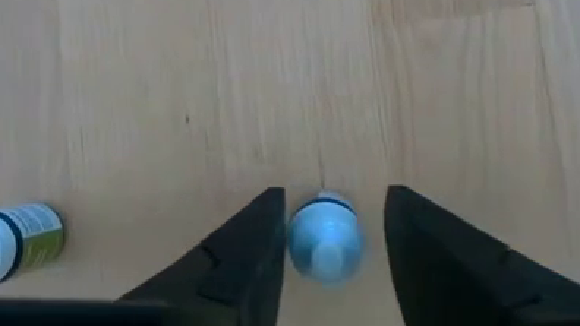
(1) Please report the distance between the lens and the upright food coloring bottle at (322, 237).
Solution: As far as I can tell, the upright food coloring bottle at (322, 237) is 9.6 centimetres from the camera.
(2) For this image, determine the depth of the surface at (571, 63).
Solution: The distance from the camera to the surface at (571, 63) comes out to 13.0 centimetres.
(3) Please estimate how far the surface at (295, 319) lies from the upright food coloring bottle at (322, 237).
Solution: The estimated distance from the upright food coloring bottle at (322, 237) to the surface at (295, 319) is 4.5 centimetres.
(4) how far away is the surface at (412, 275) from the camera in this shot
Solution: The surface at (412, 275) appears at a camera distance of 8.8 centimetres.
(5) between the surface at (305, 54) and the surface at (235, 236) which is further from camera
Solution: Given the surface at (305, 54) and the surface at (235, 236), the farther one from the lens is the surface at (305, 54).
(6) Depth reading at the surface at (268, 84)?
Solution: The range from the camera to the surface at (268, 84) is 13.3 centimetres.
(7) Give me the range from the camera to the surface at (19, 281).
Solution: In camera coordinates, the surface at (19, 281) has a depth of 13.5 centimetres.
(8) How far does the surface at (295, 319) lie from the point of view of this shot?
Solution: Looking through the camera, the surface at (295, 319) is about 13.2 centimetres away.
